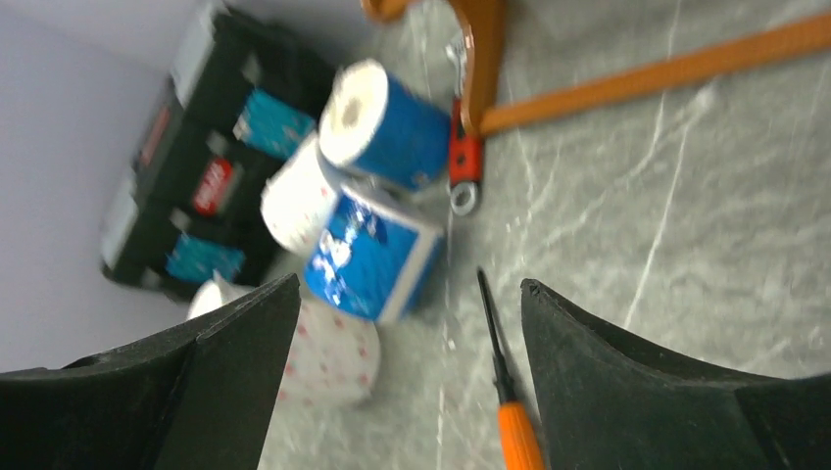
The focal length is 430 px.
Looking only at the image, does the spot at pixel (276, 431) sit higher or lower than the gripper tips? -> lower
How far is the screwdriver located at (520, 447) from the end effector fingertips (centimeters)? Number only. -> 22.3
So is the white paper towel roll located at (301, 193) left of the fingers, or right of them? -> left
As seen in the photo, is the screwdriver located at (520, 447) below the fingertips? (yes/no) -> yes
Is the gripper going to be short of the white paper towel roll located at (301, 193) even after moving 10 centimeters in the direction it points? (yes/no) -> yes
